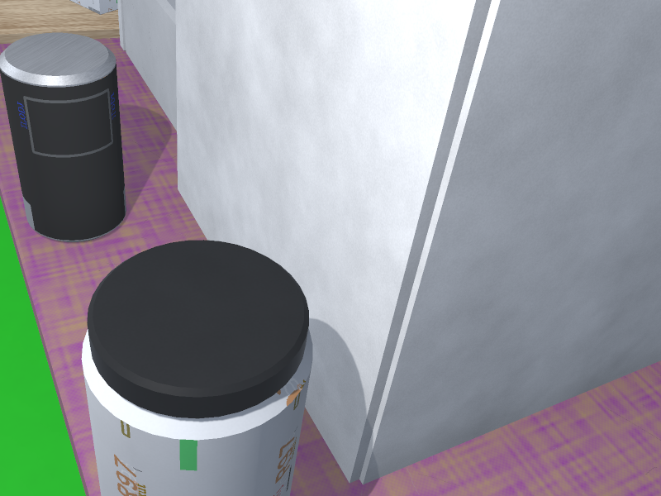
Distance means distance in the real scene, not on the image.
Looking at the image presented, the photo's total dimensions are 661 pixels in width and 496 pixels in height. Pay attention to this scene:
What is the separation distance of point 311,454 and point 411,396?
7.6 centimetres

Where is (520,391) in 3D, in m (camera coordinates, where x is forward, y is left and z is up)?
(0.383, -0.103, -0.078)

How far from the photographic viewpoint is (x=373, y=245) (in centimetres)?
28.7

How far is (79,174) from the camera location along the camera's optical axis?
43.9 centimetres

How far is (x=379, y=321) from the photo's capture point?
296mm

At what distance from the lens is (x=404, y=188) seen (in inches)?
10.13

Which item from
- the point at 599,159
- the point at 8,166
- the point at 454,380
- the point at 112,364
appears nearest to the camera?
the point at 112,364

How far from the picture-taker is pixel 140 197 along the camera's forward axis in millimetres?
522

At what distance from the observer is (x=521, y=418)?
0.408 metres

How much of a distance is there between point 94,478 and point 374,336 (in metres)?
0.160

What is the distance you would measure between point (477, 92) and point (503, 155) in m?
0.034

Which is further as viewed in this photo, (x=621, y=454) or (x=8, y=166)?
(x=8, y=166)

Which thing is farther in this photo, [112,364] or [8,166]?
[8,166]

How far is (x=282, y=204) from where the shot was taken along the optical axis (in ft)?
1.187

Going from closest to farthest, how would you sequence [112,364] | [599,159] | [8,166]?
[112,364] → [599,159] → [8,166]

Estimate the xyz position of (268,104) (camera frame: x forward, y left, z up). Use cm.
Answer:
(35.0, 3.1, 7.1)

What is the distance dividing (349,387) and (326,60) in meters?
0.151

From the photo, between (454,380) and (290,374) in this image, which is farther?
(454,380)

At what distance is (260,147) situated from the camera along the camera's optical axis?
0.371 metres

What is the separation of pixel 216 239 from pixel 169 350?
24.6 cm

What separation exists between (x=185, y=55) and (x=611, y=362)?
324 millimetres

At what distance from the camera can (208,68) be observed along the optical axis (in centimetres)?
41.6

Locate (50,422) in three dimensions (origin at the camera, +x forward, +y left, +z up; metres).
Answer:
(1.215, 0.482, -0.300)
